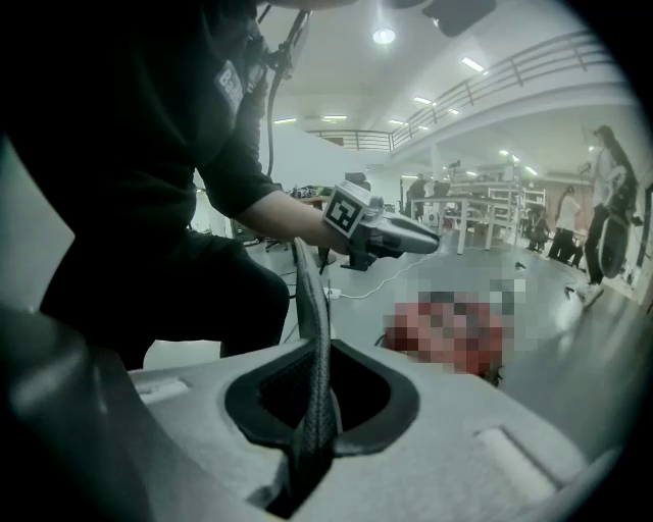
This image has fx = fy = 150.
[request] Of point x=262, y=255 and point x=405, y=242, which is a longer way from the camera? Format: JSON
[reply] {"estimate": "point x=262, y=255"}
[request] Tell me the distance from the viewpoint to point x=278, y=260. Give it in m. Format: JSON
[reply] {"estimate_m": 2.2}
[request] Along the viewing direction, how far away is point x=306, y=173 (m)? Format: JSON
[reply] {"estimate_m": 3.6}
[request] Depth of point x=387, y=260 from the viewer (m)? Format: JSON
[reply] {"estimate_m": 1.7}
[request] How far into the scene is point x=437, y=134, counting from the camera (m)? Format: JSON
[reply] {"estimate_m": 2.9}
